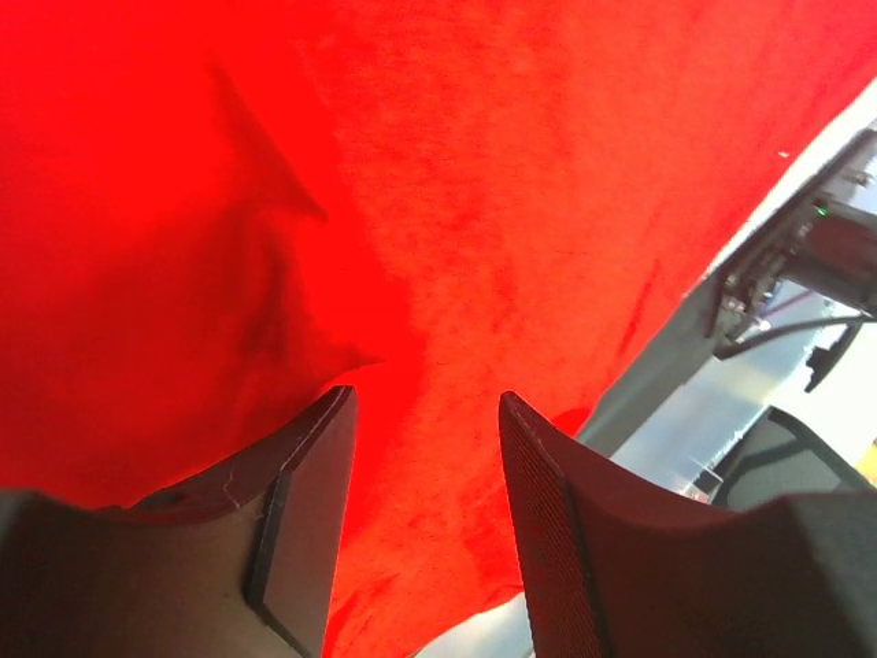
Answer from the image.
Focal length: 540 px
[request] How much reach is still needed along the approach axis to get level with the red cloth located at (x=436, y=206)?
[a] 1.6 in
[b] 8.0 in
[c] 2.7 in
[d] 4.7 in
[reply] a
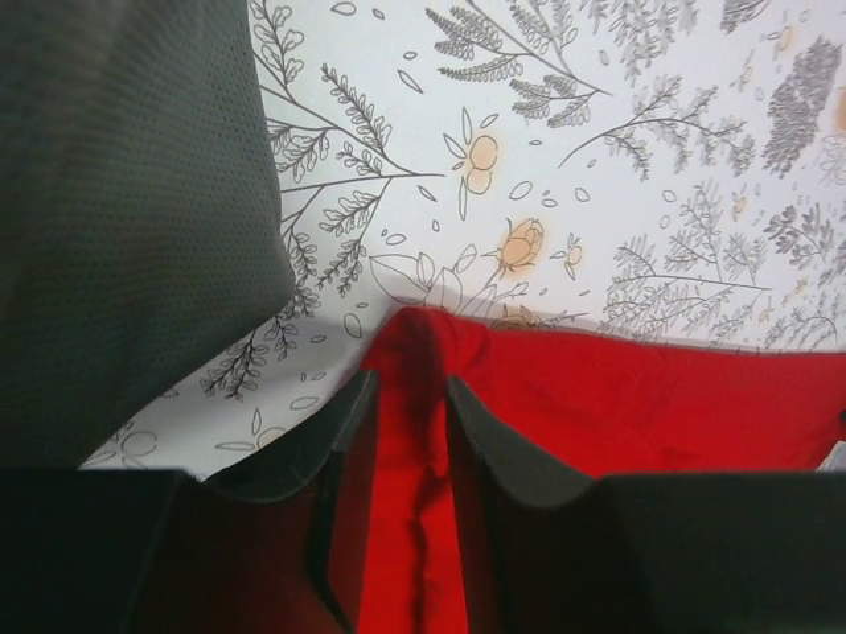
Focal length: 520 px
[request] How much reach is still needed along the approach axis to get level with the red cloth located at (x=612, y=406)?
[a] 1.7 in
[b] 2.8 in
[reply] a
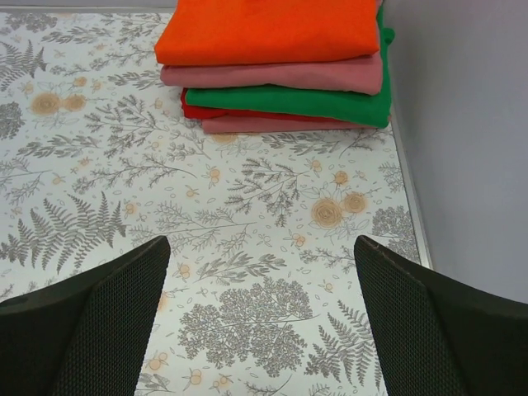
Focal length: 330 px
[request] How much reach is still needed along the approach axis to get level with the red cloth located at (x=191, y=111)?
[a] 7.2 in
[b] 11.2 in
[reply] b
